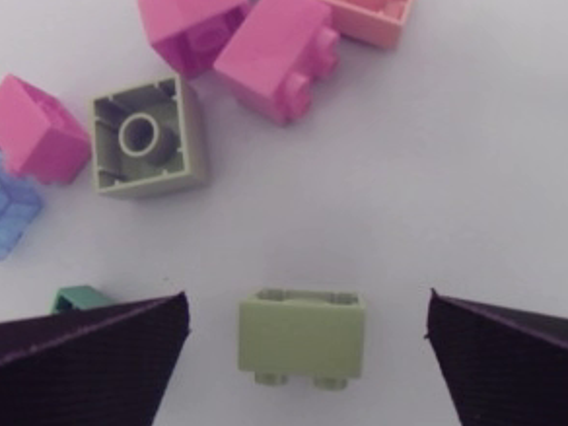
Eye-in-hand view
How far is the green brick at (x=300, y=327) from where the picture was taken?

105 mm

